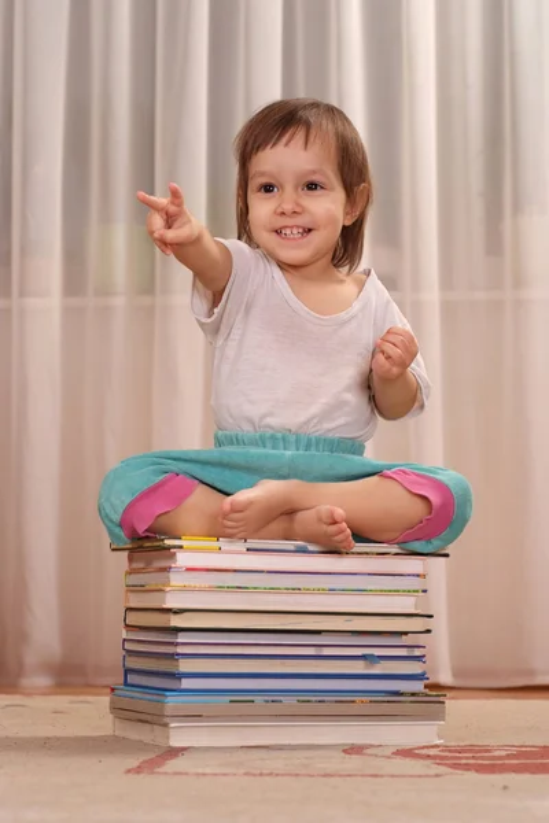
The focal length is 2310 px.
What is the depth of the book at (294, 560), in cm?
213.2
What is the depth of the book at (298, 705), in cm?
212.2
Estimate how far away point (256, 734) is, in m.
2.11
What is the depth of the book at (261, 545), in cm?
212.3
